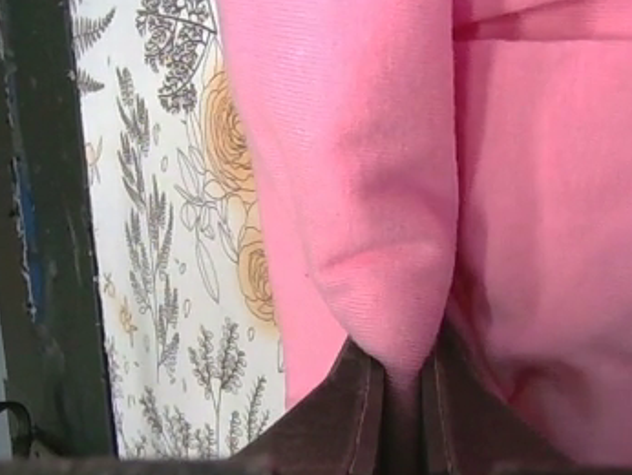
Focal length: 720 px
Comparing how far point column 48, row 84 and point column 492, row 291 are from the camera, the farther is point column 48, row 84.
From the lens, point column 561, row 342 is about 4.6 inches away.
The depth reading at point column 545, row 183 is 4.6 inches.
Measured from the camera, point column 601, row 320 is 4.4 inches away.
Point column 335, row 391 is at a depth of 4.1 inches.
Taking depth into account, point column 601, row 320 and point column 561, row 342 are 0.3 inches apart.
